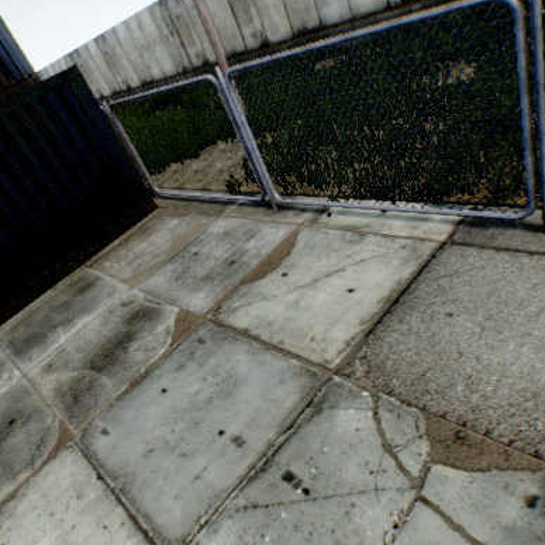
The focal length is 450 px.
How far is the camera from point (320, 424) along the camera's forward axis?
145 inches

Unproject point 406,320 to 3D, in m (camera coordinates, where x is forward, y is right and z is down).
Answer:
(4.28, 1.22, 0.45)

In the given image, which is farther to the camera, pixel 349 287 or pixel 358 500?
pixel 349 287

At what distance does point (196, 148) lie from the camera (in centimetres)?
1224

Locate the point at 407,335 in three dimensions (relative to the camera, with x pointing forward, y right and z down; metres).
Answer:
(4.13, 1.19, 0.58)

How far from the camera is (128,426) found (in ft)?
14.6

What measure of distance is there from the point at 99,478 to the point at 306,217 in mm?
4290

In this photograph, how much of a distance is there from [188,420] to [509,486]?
265 centimetres

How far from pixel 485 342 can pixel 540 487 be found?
4.01ft

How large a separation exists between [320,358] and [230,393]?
0.93 m

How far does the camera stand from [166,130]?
49.1ft

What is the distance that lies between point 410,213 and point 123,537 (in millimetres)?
4618

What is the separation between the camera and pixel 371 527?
292 centimetres

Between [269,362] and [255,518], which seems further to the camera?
[269,362]

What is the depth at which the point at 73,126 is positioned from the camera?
8.01 m

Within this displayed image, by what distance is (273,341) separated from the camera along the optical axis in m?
4.70

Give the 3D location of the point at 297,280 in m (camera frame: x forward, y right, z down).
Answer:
(5.42, 0.28, 0.11)

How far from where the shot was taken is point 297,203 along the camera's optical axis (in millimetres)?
6724

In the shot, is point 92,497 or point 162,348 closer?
point 92,497

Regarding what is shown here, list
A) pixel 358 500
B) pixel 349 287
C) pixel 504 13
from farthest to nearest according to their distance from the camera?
pixel 504 13
pixel 349 287
pixel 358 500

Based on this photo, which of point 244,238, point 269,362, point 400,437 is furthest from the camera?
point 244,238

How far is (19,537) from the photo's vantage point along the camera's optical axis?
3.80 meters

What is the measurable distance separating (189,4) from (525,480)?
19450 millimetres
